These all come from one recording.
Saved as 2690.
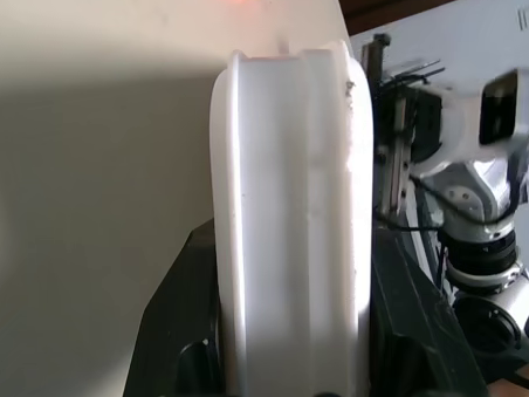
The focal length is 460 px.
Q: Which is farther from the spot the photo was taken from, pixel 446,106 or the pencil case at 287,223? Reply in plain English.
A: Seen from the camera, of pixel 446,106 and the pencil case at 287,223 the further one is pixel 446,106.
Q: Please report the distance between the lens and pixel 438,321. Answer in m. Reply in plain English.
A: Pixel 438,321 lies at roughly 0.081m from the camera.
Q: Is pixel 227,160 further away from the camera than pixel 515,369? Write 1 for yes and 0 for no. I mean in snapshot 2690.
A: 0
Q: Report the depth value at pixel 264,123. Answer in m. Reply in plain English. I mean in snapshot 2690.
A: In camera coordinates, pixel 264,123 has a depth of 0.082m.
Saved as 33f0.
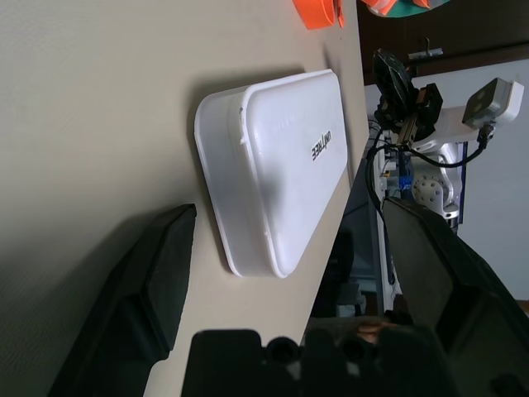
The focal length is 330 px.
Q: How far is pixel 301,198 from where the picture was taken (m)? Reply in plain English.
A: In this image, the depth of pixel 301,198 is roughly 0.178m.
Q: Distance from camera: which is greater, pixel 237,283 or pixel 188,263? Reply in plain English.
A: Between pixel 188,263 and pixel 237,283, the one that lies farther from the camera is pixel 237,283.
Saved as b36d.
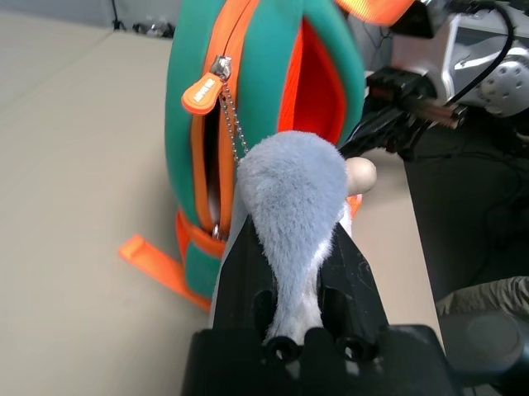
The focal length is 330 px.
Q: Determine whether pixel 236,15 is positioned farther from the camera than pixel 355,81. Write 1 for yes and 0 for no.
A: 0
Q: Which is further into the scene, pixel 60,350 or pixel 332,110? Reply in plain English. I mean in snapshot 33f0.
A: Comparing pixel 332,110 and pixel 60,350, the more distant object is pixel 332,110.
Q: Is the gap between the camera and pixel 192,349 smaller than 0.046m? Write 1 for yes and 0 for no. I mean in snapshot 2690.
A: 0
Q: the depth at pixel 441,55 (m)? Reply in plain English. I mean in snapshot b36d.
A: The estimated depth of pixel 441,55 from the camera is 0.267m.
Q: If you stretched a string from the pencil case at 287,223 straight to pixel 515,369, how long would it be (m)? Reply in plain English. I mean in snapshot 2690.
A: The distance from the pencil case at 287,223 to pixel 515,369 is 0.489m.
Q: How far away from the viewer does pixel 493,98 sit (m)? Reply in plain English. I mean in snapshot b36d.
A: Seen from the camera, pixel 493,98 lies at a depth of 0.326m.
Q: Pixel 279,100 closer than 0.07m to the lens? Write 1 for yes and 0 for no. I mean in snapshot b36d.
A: 0
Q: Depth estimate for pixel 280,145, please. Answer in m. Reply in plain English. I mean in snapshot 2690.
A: The camera is separated from pixel 280,145 by 0.082m.
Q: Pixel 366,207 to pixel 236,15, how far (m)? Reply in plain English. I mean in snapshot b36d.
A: The actual distance between pixel 366,207 and pixel 236,15 is close to 0.308m.
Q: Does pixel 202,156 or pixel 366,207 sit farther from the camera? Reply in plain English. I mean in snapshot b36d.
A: Comparing how far pixel 202,156 and pixel 366,207 are from the camera, the farther is pixel 366,207.
